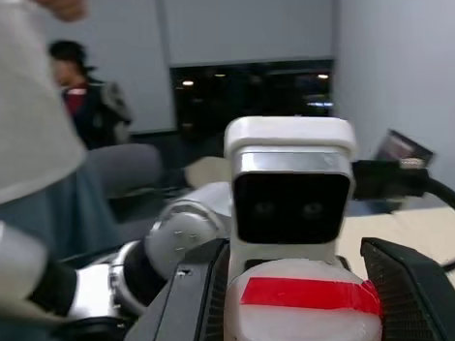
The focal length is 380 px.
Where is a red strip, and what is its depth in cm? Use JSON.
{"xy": [285, 292], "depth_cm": 9.0}
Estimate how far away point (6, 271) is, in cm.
26.3
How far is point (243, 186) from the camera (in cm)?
12.8
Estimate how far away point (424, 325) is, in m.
0.067
